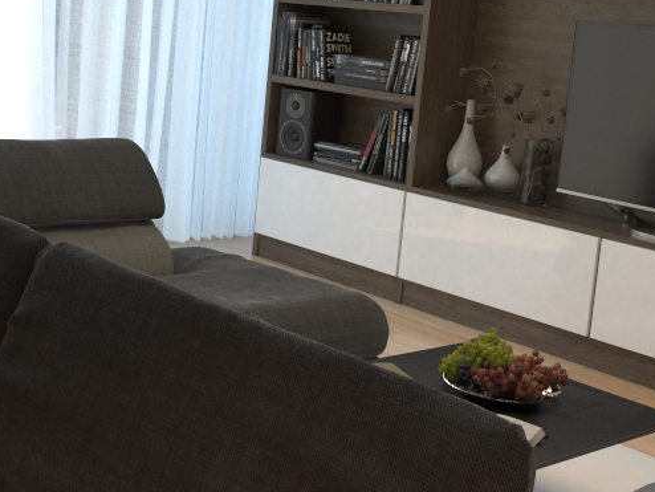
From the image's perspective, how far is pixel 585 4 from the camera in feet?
15.8

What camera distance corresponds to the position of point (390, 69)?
17.1 feet

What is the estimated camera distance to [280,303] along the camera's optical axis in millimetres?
3397

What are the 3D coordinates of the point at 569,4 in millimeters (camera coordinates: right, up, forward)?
(1006, 1002, 4856)

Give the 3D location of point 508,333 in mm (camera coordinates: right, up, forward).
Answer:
(732, -351, 4834)

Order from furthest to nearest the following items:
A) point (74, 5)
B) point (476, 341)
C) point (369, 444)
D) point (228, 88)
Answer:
point (228, 88) → point (74, 5) → point (476, 341) → point (369, 444)

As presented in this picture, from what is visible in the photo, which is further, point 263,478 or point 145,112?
point 145,112

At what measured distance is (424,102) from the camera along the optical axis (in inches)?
201

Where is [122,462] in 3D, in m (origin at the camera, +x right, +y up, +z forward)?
(-0.18, -0.19, 1.05)

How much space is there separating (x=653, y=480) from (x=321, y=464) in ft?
9.09

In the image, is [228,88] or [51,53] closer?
[51,53]

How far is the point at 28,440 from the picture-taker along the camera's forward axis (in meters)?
1.15

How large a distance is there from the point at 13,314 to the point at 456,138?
4.20m

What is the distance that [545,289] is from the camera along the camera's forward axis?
465 centimetres

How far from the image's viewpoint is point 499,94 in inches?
203

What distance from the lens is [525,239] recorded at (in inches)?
185

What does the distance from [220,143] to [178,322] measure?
506 centimetres

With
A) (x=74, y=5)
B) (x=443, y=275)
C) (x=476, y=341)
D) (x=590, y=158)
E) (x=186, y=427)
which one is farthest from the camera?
(x=74, y=5)

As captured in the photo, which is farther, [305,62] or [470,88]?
[305,62]

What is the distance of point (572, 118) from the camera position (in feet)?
15.5

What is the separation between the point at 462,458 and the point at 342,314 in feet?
8.82

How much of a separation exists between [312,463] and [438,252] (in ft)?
13.7

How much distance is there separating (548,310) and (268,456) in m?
3.83
